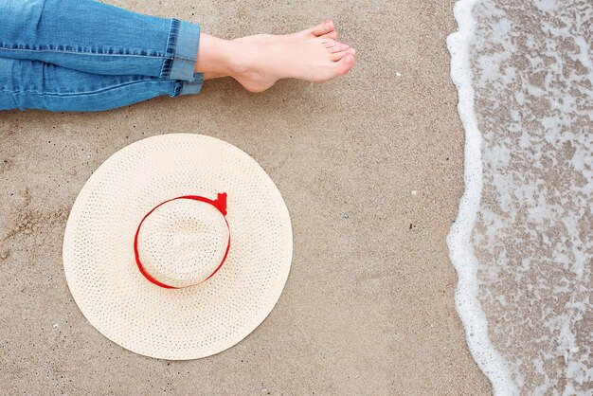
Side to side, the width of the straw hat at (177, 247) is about 1.4 feet.
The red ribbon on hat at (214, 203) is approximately 0.7 feet in width.
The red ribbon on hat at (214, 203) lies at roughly 5.0 feet from the camera.
